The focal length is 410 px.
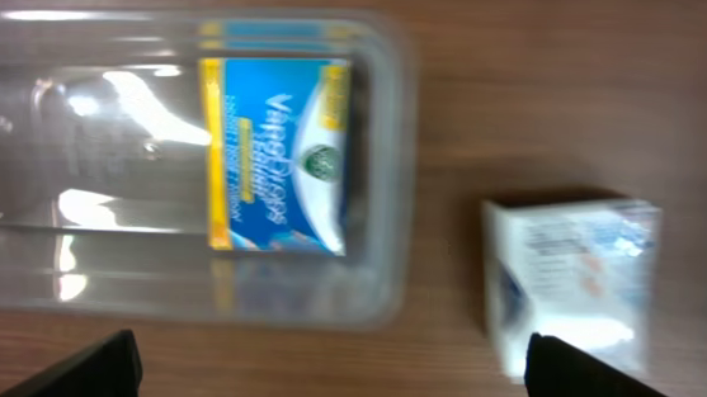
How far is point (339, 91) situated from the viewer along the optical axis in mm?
229

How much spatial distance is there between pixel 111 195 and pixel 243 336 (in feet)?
0.446

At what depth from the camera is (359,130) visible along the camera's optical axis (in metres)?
0.263

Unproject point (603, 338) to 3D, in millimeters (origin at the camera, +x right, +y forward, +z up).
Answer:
(147, 244, -82)

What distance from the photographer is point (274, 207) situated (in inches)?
9.56

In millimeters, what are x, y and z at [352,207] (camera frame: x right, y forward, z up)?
(-1, 274, -6)

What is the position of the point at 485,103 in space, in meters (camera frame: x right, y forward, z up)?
(0.082, 0.257, 0.059)

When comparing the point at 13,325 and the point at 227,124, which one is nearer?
the point at 227,124

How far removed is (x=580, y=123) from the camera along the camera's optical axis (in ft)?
0.843

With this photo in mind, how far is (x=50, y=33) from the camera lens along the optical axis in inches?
10.14

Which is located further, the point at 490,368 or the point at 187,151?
the point at 490,368

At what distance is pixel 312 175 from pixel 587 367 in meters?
0.181

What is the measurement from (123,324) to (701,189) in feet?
1.323

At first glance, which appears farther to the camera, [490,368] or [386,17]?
[490,368]

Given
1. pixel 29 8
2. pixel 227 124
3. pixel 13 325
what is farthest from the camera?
pixel 13 325

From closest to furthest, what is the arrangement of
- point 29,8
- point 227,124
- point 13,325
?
point 227,124, point 29,8, point 13,325

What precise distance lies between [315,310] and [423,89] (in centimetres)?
16.6

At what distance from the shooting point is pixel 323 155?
23.5 cm

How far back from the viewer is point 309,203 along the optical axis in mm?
242

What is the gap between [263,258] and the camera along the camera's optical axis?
0.284m

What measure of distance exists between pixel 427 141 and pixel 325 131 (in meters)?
0.070

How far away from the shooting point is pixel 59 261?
291 mm

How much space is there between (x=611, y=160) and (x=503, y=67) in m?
0.090
